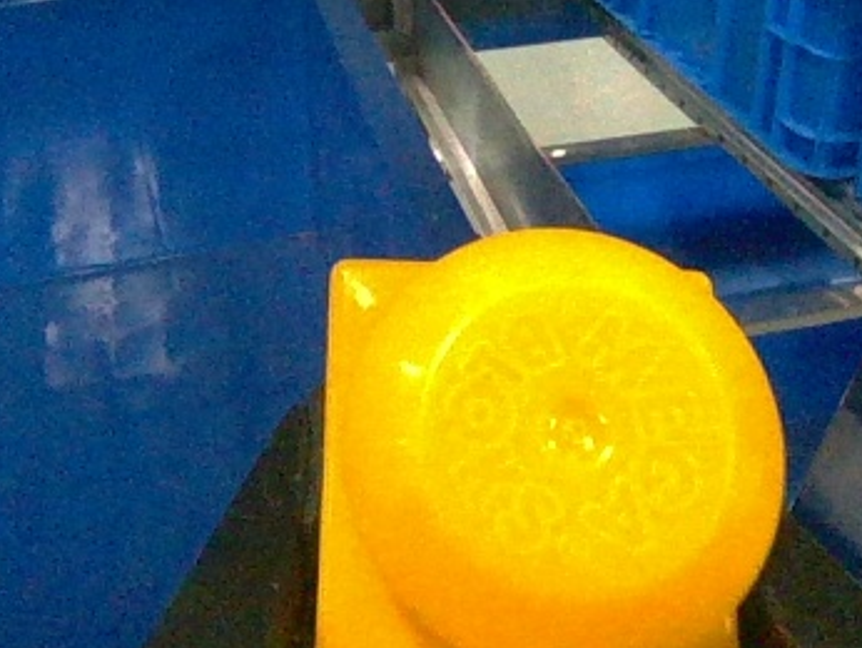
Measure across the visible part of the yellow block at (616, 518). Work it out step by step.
Physical size ≈ 3.1 cm
Edges: (323, 506), (776, 526)
Size in the image = sqrt((776 - 323)^2 + (526 - 506)^2) = 453 px
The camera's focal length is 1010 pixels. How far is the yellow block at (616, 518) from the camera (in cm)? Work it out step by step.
Depth = focal length * physical size / size in the image = 1010 * 3.1 / 453 = 6.9 cm
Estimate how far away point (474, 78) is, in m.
0.748
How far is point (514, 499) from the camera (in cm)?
6.3
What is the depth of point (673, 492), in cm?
6.4
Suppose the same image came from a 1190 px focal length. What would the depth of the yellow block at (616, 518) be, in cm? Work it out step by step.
Depth = focal length * physical size / size in the image = 1190 * 3.1 / 453 = 8.1 cm
